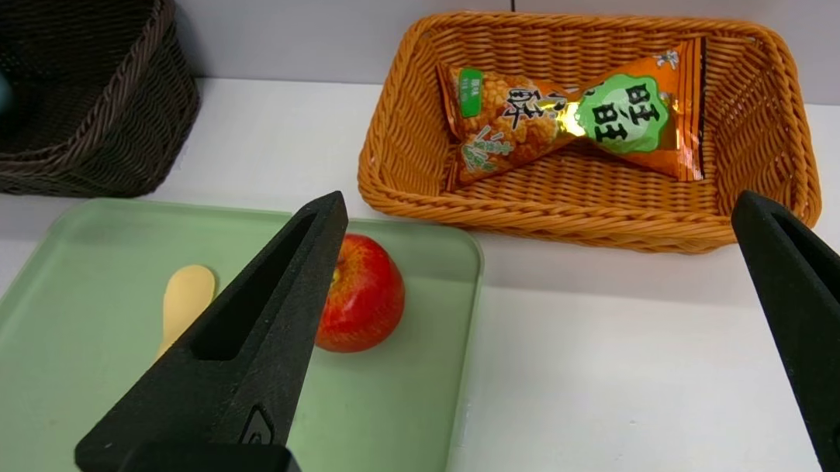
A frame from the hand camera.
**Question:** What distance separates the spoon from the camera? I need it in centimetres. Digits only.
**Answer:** 39.2

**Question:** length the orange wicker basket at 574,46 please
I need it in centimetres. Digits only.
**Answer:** 29.3

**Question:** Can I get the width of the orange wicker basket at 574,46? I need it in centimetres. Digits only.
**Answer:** 17.9

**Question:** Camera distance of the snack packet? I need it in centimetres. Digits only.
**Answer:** 36.4

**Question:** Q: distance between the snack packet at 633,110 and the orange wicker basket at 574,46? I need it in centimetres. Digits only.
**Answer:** 8.6

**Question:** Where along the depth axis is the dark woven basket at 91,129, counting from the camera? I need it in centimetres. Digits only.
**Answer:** 36.5

